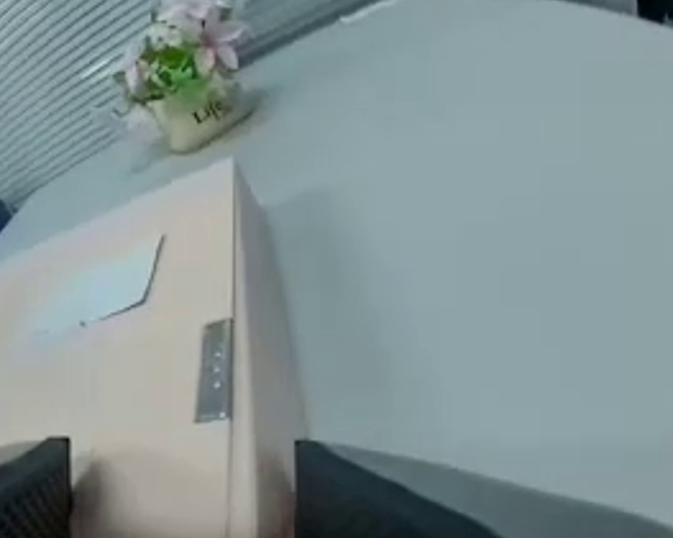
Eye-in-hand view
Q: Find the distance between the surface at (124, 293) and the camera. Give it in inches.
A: ~5.2 inches
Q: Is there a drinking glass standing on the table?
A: No, there is no drinking glass on the table.
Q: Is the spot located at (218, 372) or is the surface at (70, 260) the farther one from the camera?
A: the surface at (70, 260)
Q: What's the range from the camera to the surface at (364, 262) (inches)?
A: ~8.6 inches
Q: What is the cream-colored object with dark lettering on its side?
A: It is a flower pot.
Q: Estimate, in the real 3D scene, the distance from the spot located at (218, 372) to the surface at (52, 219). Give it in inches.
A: ~22.0 inches
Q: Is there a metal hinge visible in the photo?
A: Yes, there is.
